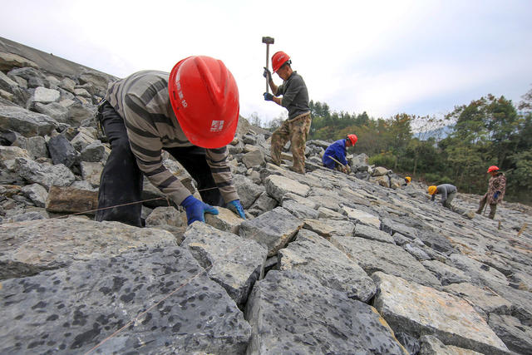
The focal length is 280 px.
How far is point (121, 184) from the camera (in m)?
1.45
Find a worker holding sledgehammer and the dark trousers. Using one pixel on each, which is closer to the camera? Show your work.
Worker holding sledgehammer: at (294, 110), depth ≈ 323.8 cm
Dark trousers: at (131, 176), depth ≈ 149.4 cm
Comparison: 149.4 < 323.8
Closer to the camera: dark trousers
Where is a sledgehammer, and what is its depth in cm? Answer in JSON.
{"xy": [268, 43], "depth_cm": 361.8}
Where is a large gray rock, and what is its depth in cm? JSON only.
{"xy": [384, 258], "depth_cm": 145.3}
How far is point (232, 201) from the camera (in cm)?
167.6
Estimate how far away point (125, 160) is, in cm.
147.6
